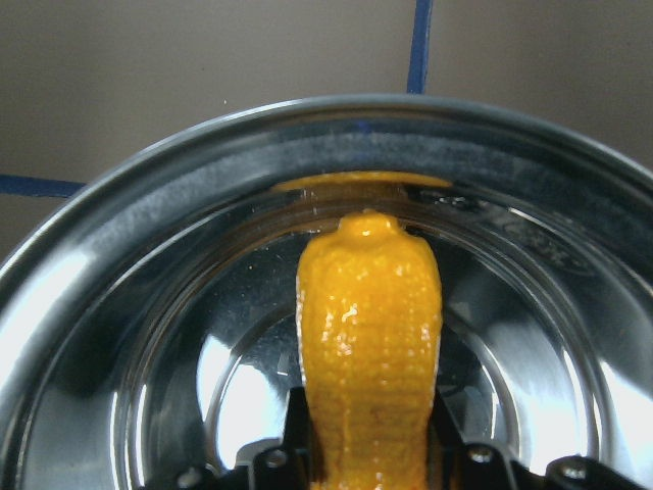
Camera distance of the corn in cm? Tell me briefly.
Answer: Seen from the camera, the corn lies at a depth of 13.1 centimetres.
how far away is the point at (42, 364) from the camera in this shot
(Unit: cm) Tell me briefly.
Answer: In this image, the depth of the point at (42, 364) is roughly 13.6 centimetres.
How far is it from the point at (463, 184) over to the point at (509, 131) in cm? Tell me briefly.
Answer: From the point at (463, 184) to the point at (509, 131) it is 1.8 centimetres.
